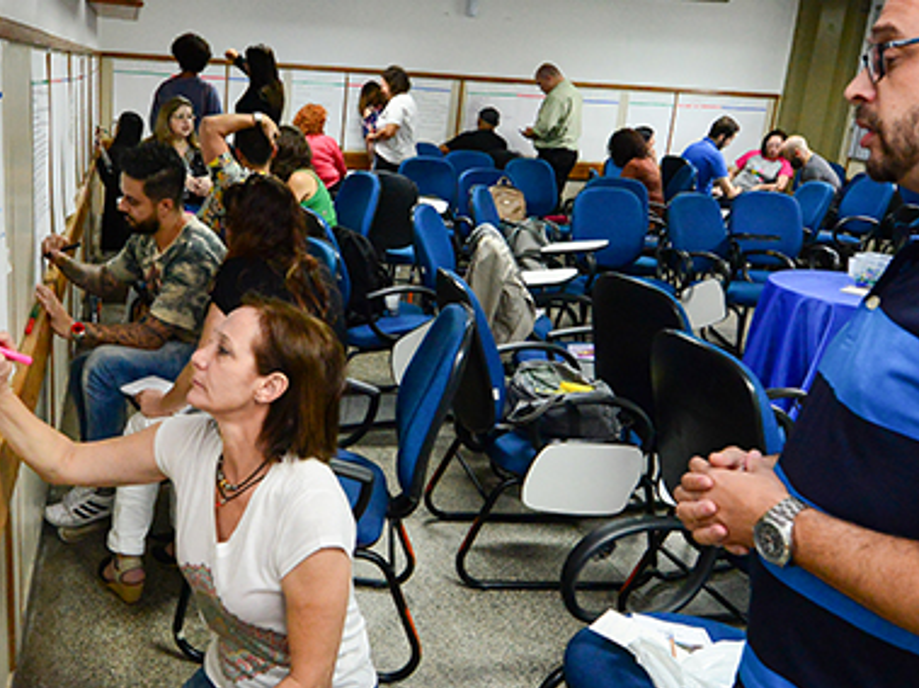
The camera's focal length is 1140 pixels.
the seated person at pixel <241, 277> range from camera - 2.82 m
